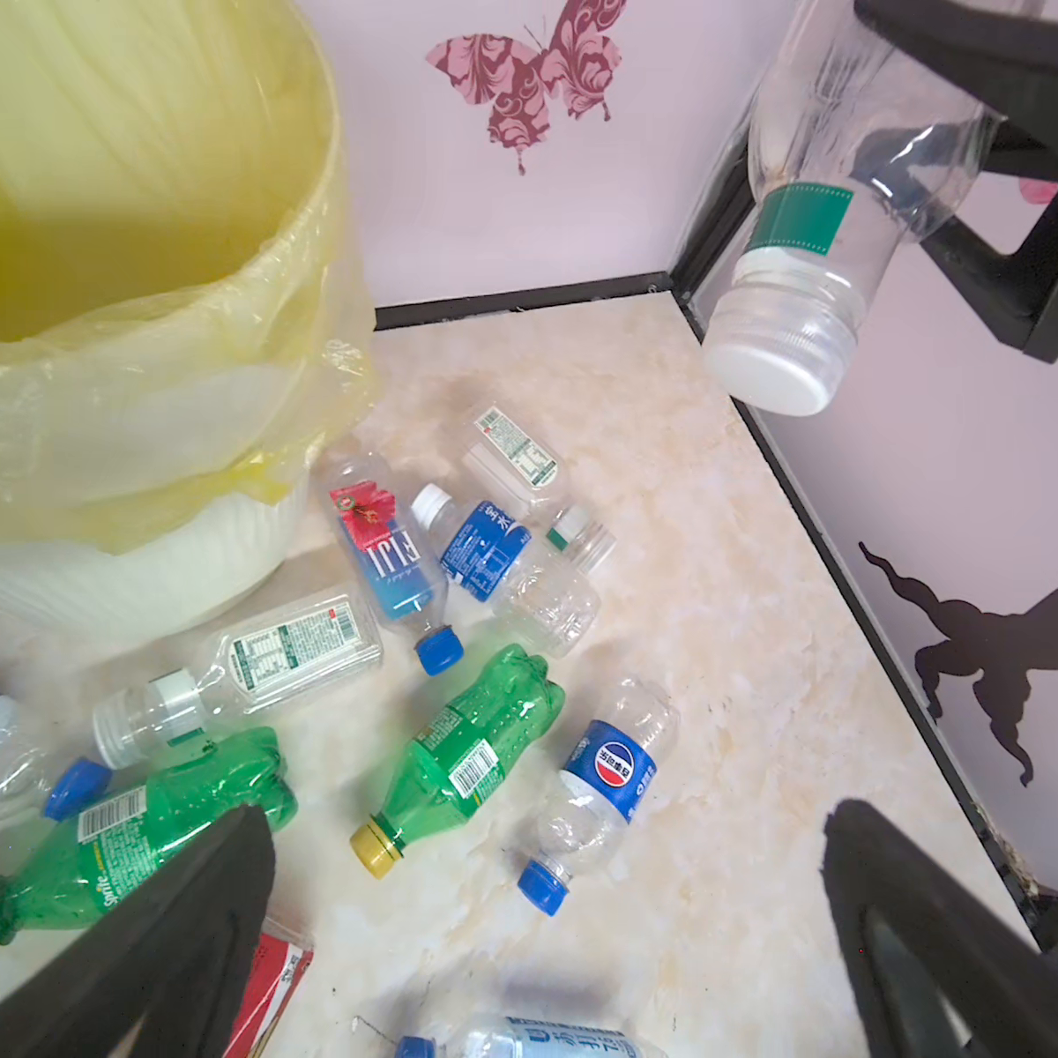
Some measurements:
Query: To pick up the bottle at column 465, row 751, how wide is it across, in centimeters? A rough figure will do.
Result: Approx. 6 cm
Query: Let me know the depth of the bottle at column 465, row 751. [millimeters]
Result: Approx. 376 mm
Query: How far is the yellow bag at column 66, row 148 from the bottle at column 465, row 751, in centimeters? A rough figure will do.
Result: Approx. 40 cm
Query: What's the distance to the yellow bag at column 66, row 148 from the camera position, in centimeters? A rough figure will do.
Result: Approx. 33 cm
